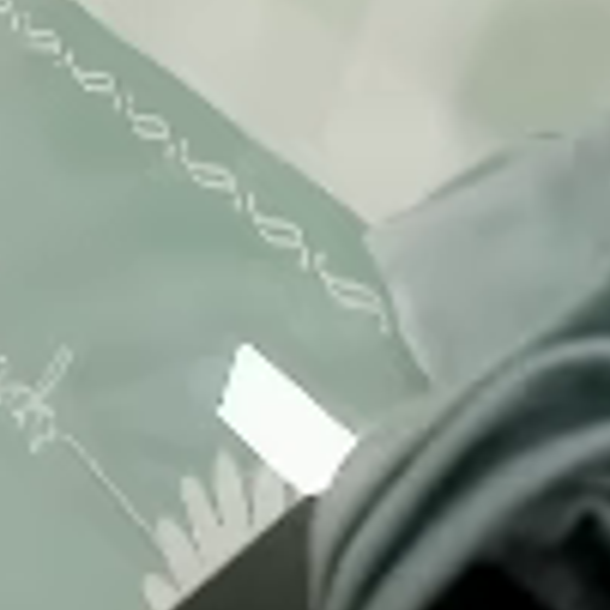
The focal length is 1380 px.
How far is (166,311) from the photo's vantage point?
45.4cm

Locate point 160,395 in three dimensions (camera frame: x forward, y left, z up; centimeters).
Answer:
(45.8, 4.8, -3.0)

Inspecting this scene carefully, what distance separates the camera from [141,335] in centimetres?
46.4

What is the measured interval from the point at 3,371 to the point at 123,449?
0.088 m

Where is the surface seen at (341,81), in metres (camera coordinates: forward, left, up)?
(0.383, -0.010, 0.062)

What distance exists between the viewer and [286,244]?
40.5 cm

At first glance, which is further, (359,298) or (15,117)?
(15,117)

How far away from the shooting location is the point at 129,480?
474 millimetres

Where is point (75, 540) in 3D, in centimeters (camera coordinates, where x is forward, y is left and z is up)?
(50.2, 8.2, -8.5)

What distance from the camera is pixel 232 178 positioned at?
42.4 cm

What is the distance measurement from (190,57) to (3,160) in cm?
12.6

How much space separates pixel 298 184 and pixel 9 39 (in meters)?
0.179

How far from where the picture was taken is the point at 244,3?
41.7 centimetres

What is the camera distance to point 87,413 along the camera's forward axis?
0.494 meters

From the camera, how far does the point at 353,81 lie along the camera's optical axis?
0.380 m

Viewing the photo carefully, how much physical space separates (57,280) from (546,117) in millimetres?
234

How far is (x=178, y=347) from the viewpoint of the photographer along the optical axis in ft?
1.473

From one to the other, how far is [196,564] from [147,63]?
0.164 meters
